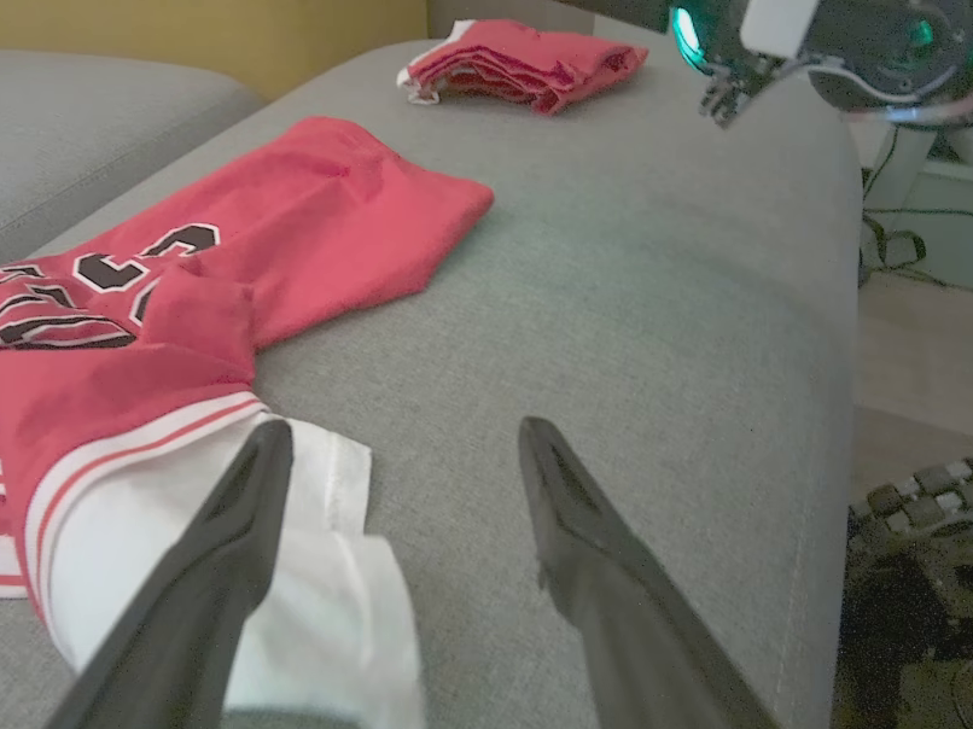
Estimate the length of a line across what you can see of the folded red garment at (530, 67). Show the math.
Physical size ≈ 17.1 cm
Endpoints: (415, 58), (630, 76)
Apparent size = √((630 - 415)² + (76 - 58)²) = 216 px
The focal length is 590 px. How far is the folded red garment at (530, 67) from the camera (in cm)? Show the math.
Distance from the camera = focal length · physical size / apparent size = 590 · 17.1 / 216 = 46.7 cm
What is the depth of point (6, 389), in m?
0.206
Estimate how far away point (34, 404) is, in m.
0.195
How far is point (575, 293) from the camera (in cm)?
29.1
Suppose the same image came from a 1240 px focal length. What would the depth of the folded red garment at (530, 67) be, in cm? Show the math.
Distance from the camera = focal length · physical size / apparent size = 1240 · 17.1 / 216 = 98.2 cm
